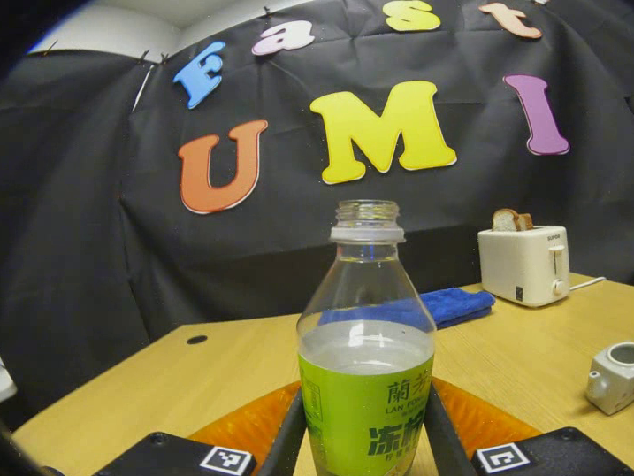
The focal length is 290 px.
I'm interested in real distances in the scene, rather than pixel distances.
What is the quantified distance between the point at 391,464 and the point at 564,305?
1.572 feet

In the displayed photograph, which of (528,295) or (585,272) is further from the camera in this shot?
(585,272)

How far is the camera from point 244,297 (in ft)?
2.300

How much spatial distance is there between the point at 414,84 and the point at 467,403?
777mm

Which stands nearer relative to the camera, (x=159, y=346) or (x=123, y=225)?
(x=159, y=346)

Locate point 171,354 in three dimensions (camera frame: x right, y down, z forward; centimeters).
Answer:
(-30.2, 24.7, 46.5)

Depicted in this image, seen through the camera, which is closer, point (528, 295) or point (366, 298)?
point (366, 298)

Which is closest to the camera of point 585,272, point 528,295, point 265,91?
point 528,295

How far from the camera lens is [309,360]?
9.7 cm

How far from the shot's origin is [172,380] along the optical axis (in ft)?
1.143

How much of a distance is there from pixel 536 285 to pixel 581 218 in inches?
15.14

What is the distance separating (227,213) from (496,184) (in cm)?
67.2

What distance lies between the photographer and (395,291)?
0.101m

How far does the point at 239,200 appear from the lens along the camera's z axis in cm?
70.8

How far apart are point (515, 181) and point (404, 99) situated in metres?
0.362

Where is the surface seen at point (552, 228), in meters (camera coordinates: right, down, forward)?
(0.410, -0.033, 0.373)

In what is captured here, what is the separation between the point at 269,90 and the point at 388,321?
86.7 cm

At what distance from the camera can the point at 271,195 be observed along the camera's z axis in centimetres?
68.8

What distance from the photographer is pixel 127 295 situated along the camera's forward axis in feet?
2.381

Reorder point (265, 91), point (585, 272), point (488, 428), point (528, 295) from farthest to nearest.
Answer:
point (265, 91) > point (585, 272) > point (528, 295) > point (488, 428)

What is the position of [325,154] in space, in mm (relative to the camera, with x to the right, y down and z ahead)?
(16, -234, 670)

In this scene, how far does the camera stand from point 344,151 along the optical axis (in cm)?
65.2

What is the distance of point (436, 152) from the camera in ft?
1.949
